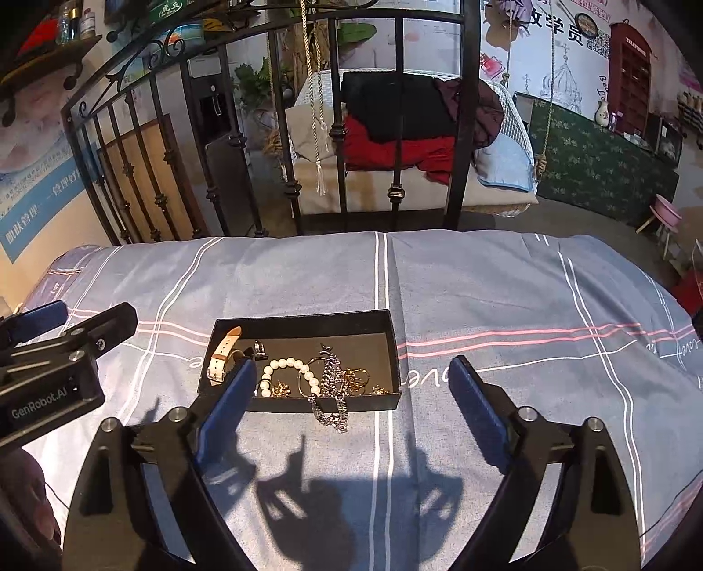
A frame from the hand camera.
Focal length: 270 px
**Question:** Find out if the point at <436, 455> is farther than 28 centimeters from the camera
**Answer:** No

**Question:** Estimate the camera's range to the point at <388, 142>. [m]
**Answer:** 0.976 meters

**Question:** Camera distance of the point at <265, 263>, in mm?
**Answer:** 393 millimeters

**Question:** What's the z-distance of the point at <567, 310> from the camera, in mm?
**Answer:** 296 millimeters

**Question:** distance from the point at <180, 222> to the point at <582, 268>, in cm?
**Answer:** 99.4 centimeters

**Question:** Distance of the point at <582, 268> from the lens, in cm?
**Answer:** 31.5 centimeters

